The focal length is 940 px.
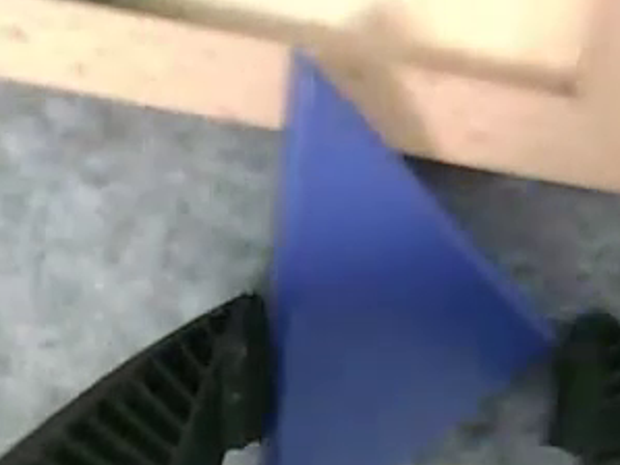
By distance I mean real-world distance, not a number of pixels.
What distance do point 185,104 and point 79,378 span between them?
41mm

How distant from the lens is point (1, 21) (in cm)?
11.1

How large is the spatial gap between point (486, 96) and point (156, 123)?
1.61 inches

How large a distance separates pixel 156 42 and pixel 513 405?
0.068 metres

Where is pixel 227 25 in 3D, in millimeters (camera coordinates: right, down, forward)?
(-10, -26, 117)

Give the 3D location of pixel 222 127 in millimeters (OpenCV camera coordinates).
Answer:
(-11, -13, 117)

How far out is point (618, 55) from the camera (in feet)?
0.366

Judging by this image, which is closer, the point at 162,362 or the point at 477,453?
the point at 162,362

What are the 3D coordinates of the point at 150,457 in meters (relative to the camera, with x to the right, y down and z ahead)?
(-0.017, 0.024, 0.101)

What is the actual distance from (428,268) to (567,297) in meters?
0.021

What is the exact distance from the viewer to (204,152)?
0.384 ft

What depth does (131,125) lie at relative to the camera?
0.383 ft

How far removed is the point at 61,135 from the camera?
117 millimetres

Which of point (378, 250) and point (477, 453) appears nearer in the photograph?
point (378, 250)

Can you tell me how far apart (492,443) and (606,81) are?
5.2cm

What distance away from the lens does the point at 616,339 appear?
4.64 inches

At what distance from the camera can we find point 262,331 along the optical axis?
12.3cm

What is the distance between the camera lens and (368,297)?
0.115m

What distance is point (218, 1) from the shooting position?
0.116 m

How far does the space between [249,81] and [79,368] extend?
4.5 centimetres
